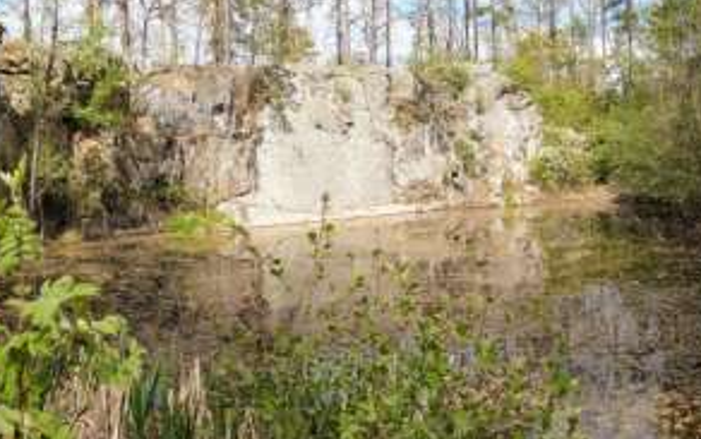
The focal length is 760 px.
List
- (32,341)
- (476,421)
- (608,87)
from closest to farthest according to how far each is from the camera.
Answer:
1. (32,341)
2. (476,421)
3. (608,87)

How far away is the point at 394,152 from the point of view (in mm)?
32826

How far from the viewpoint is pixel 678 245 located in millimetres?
17996

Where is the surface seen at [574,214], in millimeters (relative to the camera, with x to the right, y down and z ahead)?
(7867, -115, 27563)

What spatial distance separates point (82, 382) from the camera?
3.37 m

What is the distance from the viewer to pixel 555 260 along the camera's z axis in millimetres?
16069

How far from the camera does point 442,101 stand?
34.6 m

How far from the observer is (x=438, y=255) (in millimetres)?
17214

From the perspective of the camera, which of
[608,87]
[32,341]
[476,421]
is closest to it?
[32,341]

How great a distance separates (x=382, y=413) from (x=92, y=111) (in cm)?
2084

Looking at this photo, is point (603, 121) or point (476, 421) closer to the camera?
point (476, 421)

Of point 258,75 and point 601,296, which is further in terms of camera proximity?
point 258,75

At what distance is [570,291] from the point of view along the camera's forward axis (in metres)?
12.2

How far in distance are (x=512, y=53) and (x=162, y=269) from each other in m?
32.4

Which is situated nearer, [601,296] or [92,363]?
[92,363]

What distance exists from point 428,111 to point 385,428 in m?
31.6

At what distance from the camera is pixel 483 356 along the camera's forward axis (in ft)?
10.3

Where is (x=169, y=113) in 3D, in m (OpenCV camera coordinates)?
(-6.72, -3.86, 28.14)

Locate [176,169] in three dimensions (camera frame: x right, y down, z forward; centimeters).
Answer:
(-642, -183, 2787)

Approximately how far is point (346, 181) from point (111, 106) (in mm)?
10031

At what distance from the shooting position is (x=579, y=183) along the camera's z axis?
3598 cm

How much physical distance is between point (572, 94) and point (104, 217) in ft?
76.0

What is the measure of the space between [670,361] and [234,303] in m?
5.93
